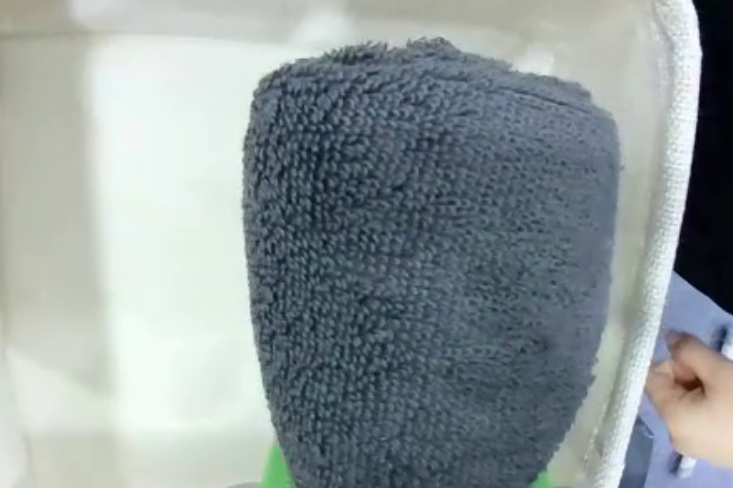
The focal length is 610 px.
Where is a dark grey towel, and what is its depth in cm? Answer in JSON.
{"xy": [430, 305], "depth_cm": 8.7}
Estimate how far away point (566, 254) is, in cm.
9.1
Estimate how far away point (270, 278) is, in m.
0.09
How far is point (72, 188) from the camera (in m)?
0.20
